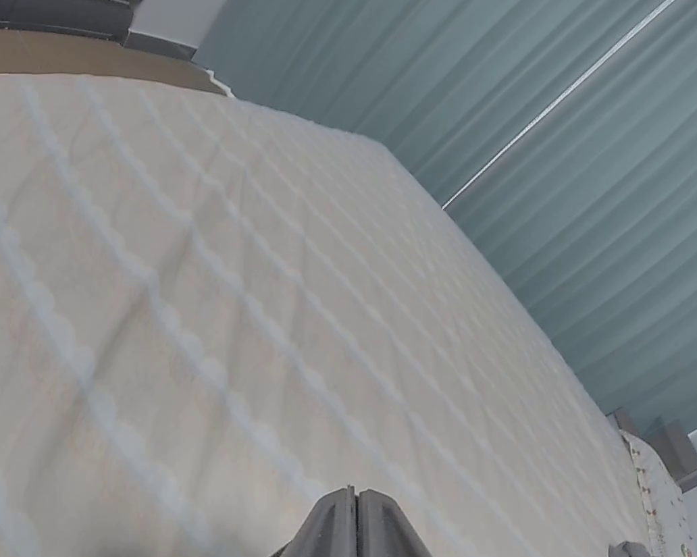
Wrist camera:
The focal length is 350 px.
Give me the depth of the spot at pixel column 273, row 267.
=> 36.7 centimetres
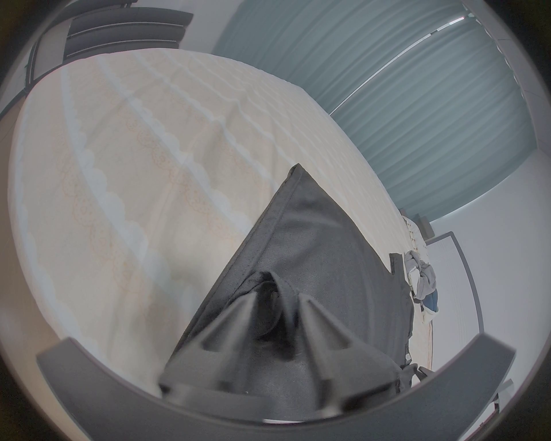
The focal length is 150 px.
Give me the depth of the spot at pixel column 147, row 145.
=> 10.2 centimetres
